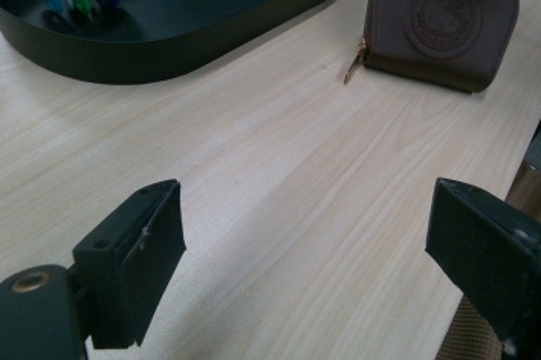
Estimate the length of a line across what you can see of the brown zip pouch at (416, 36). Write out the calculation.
Real span ≈ 10.6 cm
Edge pixels: (363, 32), (506, 44)
Apparent span = √((506 - 363)² + (44 - 32)²) = 144 px
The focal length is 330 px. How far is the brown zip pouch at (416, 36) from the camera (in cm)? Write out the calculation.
Distance = focal length · real span / apparent span = 330 · 10.6 / 144 = 24.3 cm
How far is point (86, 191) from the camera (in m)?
0.158
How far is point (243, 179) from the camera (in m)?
0.180
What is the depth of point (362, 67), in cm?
25.4
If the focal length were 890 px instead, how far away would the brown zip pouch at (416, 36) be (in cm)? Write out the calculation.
Distance = focal length · real span / apparent span = 890 · 10.6 / 144 = 65.5 cm
